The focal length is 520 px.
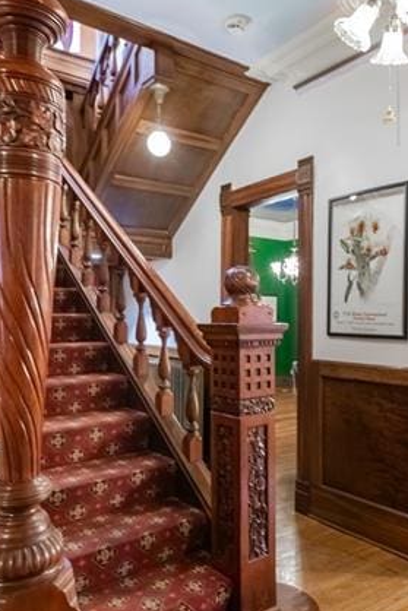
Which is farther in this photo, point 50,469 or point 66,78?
point 66,78

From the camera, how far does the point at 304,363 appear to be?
3.46m

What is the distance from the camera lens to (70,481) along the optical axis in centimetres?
211

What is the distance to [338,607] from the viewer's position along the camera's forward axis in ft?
7.52

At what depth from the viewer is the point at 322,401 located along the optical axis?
10.9 ft

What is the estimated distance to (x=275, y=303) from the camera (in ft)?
32.1

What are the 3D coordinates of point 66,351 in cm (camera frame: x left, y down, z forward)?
(73, 25, 284)

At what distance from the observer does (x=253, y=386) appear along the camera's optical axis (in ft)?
6.34

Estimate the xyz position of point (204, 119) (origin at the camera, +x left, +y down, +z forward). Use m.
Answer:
(-0.01, -1.43, 4.02)

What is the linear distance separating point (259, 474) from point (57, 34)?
158cm

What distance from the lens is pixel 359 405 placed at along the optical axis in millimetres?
3096

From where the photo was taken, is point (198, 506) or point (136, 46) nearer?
point (198, 506)

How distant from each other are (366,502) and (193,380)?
1.53 metres

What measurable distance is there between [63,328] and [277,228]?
721cm

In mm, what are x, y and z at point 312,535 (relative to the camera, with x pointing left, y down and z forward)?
(-663, 1404, 3087)

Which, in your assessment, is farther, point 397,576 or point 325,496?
point 325,496

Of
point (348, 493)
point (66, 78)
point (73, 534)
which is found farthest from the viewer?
point (66, 78)

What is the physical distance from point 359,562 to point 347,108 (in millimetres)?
2677

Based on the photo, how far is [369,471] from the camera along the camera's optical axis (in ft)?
9.92

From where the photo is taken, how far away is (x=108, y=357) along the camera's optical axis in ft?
9.66

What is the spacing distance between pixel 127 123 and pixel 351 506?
3066 millimetres

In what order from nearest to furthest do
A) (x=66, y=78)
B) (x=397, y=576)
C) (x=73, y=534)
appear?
(x=73, y=534), (x=397, y=576), (x=66, y=78)

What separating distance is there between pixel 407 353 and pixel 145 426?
1.48 metres
